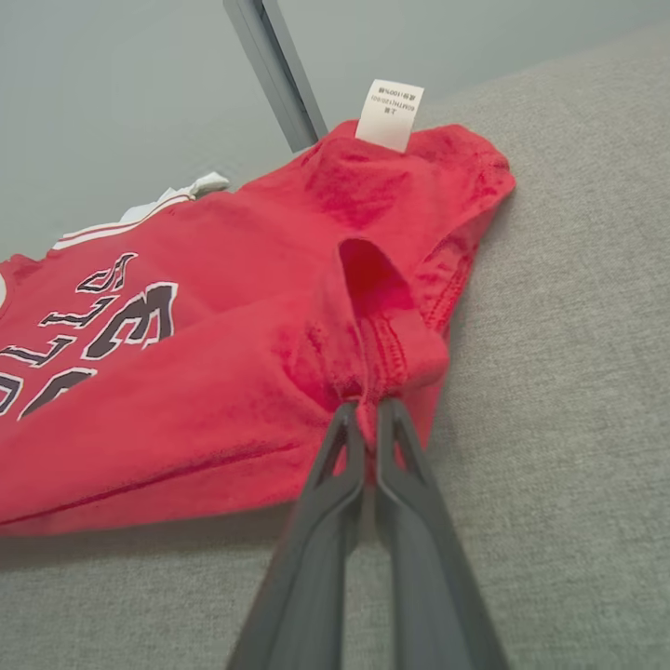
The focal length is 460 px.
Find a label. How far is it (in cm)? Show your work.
Pixel: (392, 100)
Endpoints: (379, 144), (398, 83)
Apparent size = sqrt((398 - 379)^2 + (144 - 83)^2) = 64 px
True size: about 2.9 cm
Depth = focal length * true size / apparent size = 460 * 2.9 / 64 = 20.8 cm
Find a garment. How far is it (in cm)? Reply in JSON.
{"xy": [131, 384], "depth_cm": 14.4}
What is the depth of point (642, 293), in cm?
15.1
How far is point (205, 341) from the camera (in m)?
0.145
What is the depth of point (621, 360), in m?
0.138
